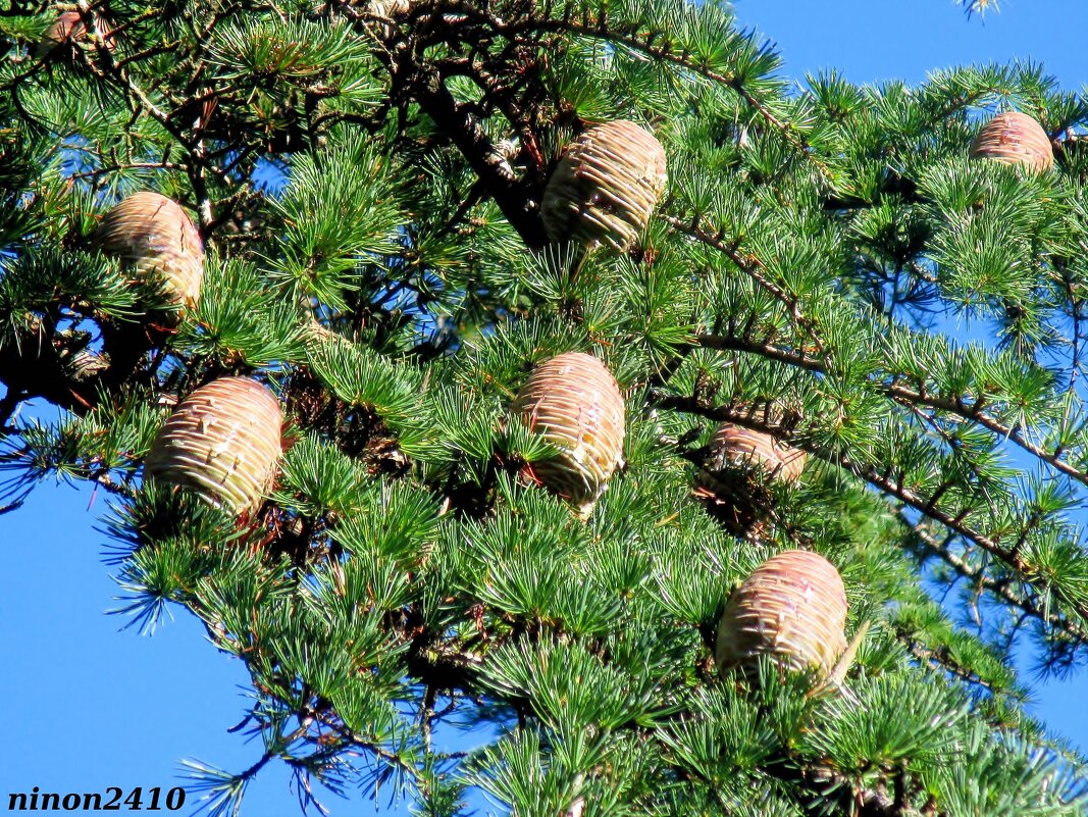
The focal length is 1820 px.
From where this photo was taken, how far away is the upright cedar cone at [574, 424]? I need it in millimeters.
925 mm
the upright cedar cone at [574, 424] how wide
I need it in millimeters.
47 mm
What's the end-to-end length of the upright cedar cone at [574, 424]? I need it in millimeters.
82 mm
